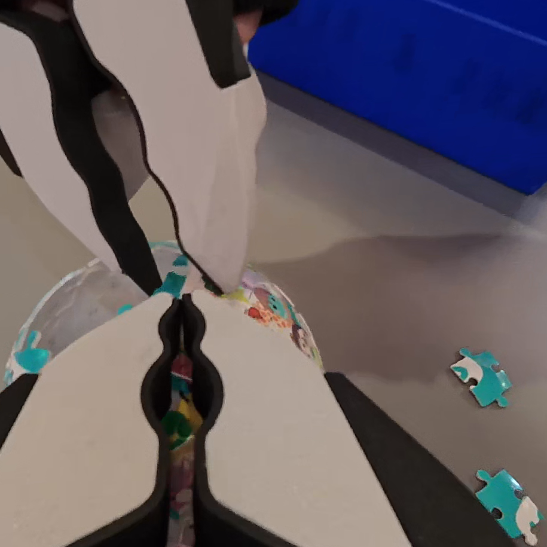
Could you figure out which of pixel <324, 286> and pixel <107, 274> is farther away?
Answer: Pixel <324, 286> sits farther back.
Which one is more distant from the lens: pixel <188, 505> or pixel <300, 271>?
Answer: Pixel <300, 271>, by depth.
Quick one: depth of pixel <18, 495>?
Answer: 0.062 m from the camera.
